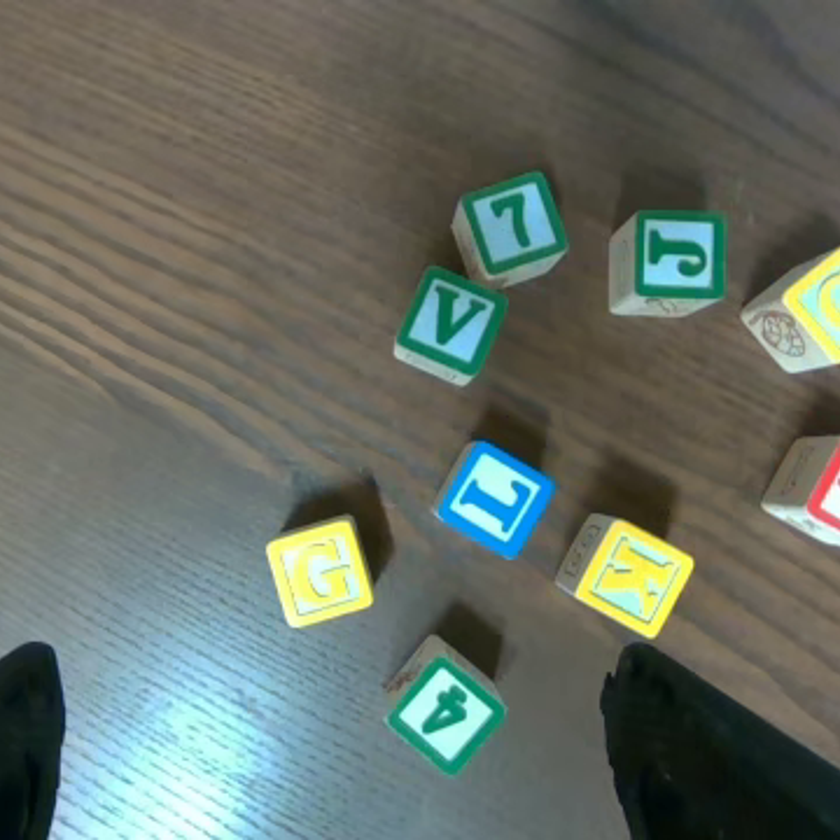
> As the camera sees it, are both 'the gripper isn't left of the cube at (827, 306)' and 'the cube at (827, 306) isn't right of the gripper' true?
no
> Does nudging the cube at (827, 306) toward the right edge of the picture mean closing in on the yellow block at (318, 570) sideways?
no
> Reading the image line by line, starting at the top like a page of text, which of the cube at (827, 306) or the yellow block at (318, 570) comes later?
the yellow block
